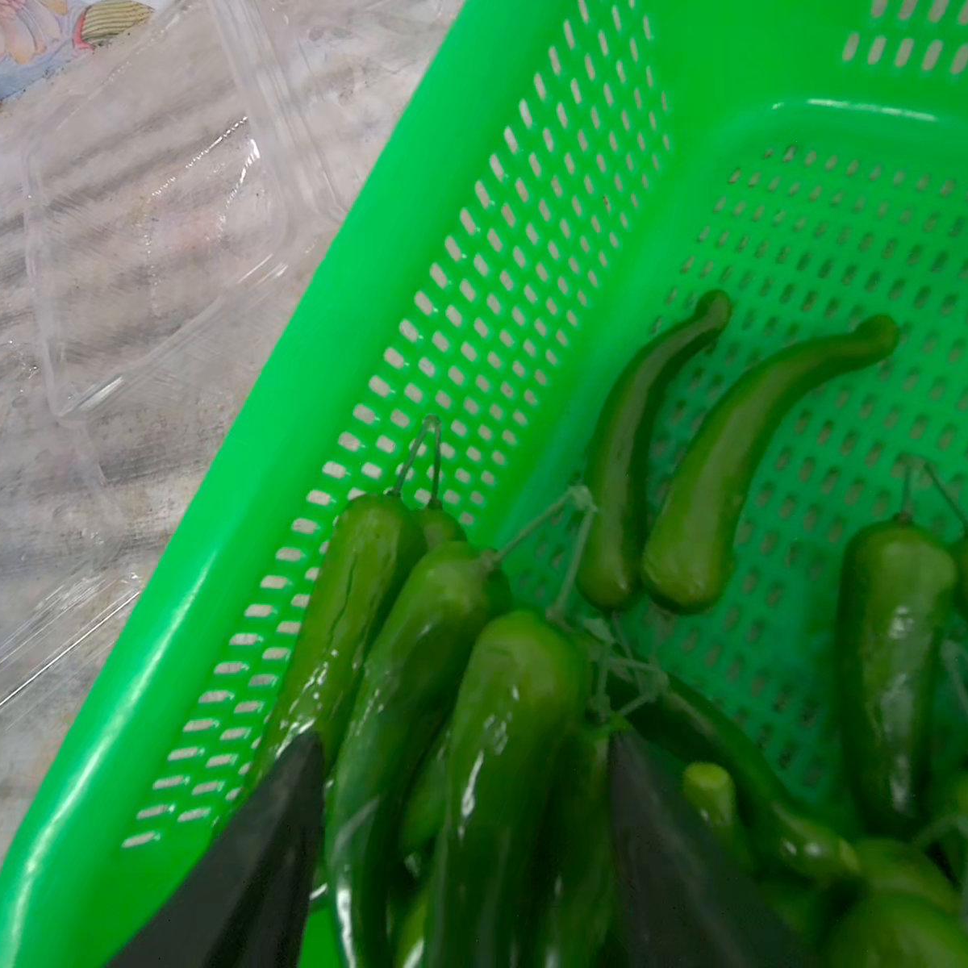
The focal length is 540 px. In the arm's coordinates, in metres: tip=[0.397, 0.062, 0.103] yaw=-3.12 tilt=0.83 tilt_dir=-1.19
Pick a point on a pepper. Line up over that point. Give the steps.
Pepper: pixel (687, 556)
Spot straight below the gripper: (465, 772)
Offset right in the image ≈ 0.041 m
Offset up in the image ≈ 0.039 m
Image right, in the arm's axes = (cos(yaw), sin(yaw)) = (cos(-3.12), sin(-3.12)) = (-1.000, -0.022)
Image up, in the arm's axes = (-sin(yaw), cos(yaw)) = (0.022, -1.000)
Move = offset right × image right + offset up × image up = 0.041 × (-1.000, -0.022) + 0.039 × (0.022, -1.000) = (-0.040, -0.040) m
Goal = tip + move = (0.397, 0.062) + (-0.040, -0.040) = (0.357, 0.022) m
Length of the move = √((-0.040)² + (-0.040)²) = 0.057 m
Lined up before moving (within 0.02 m)? 0.057 ≥ 0.02, so no
